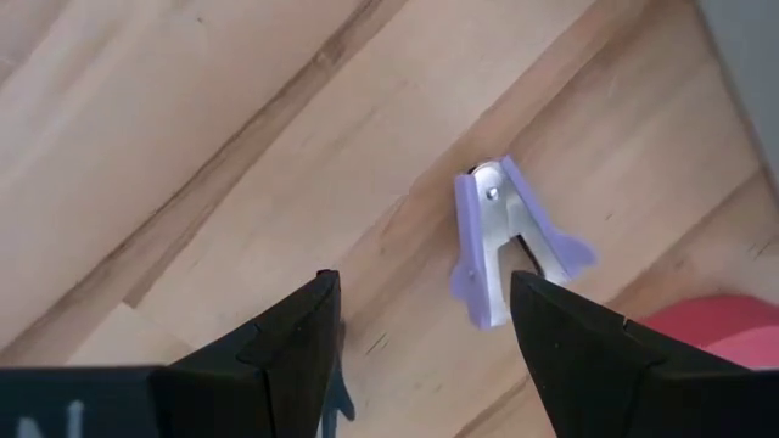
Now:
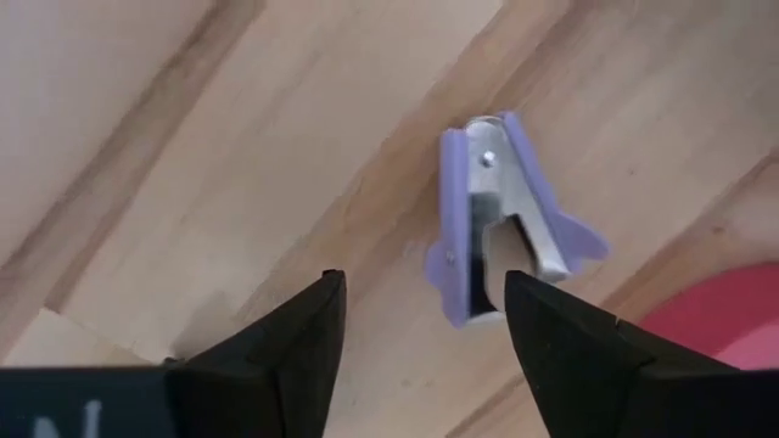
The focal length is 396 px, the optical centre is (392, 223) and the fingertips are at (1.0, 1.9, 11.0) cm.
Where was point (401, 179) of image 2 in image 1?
[425, 213]
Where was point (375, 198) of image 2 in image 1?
[403, 227]
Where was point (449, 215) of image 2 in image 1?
[468, 240]
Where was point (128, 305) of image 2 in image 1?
[191, 304]
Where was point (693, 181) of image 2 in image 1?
[658, 224]
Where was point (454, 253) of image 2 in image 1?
[473, 269]
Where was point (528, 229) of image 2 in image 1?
[531, 246]
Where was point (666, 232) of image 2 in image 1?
[638, 265]
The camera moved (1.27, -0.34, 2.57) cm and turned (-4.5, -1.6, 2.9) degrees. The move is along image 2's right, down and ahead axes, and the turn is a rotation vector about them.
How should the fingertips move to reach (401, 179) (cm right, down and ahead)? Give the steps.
Match in image 1: (425, 213)
Lens distortion: small
With the camera's turn undone = (425, 213) rotated by (4.5, 1.6, -2.9) degrees = (435, 180)
Parallax in x = 435 - 401 = 34 px
Pixels from centre = 435 - 392 = 43 px
Depth = (focal length × move right - pixels from centre × move ahead) / parallax = (396 × 1.27 - 43 × 2.57) / 34 = (502.92 - 110.51) / 34 = 392.41 / 34 = 11.5 cm
Right of the camera = (x - centre x) × depth / focal length = (401 - 392) × 11.5 / 396 = 0.3 cm
Down from the camera = (y - centre y) × depth / focal length = (179 - 223) × 11.5 / 396 = -1.3 cm
From the fingertips = (right, down, depth) - fingertips = (0.3, -1.3, 11.5) - (1.0, 1.9, 11.0) = (-0.7, -3.2, 0.5) cm
If I closed now, would that point be between the fingertips? no
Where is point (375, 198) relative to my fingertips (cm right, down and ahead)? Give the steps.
Match in image 1: (403, 227)
Lens distortion: small
With the camera's turn undone = (403, 227) rotated by (4.5, 1.6, -2.9) degrees = (414, 195)
Parallax in x = 414 - 375 = 39 px
Pixels from centre = 414 - 392 = 22 px
Depth = (focal length × move right - pixels from centre × move ahead) / parallax = (396 × 1.27 - 22 × 2.57) / 39 = (502.92 - 56.54) / 39 = 446.38 / 39 = 11.4 cm
Right of the camera = (x - centre x) × depth / focal length = (375 - 392) × 11.4 / 396 = -0.5 cm
Down from the camera = (y - centre y) × depth / focal length = (198 - 223) × 11.4 / 396 = -0.7 cm
From the fingertips = (right, down, depth) - fingertips = (-0.5, -0.7, 11.4) - (1.0, 1.9, 11.0) = (-1.5, -2.6, 0.4) cm
If I closed now, would that point be between the fingertips? no
